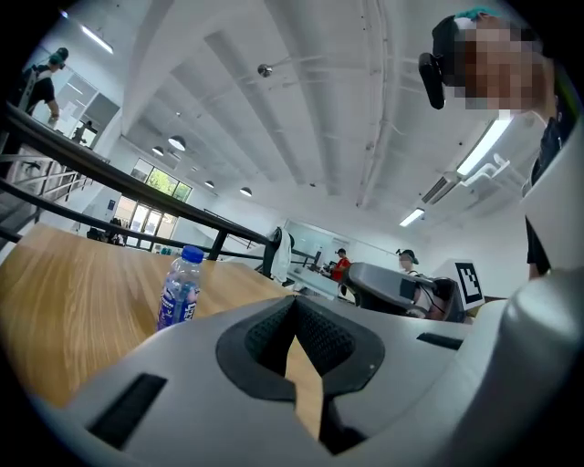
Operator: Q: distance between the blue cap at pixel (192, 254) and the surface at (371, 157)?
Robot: Around 333 centimeters.
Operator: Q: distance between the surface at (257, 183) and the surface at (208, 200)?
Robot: Around 289 centimeters.
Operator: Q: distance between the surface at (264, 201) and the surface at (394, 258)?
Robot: Around 574 centimeters.
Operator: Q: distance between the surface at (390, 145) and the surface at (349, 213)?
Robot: Around 301 centimeters.
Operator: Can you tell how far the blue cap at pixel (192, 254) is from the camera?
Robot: About 21 centimeters.
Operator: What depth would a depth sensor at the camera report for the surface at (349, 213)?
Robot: Maybe 499 centimeters.
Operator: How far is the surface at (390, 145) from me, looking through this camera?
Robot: It's 220 centimeters away.
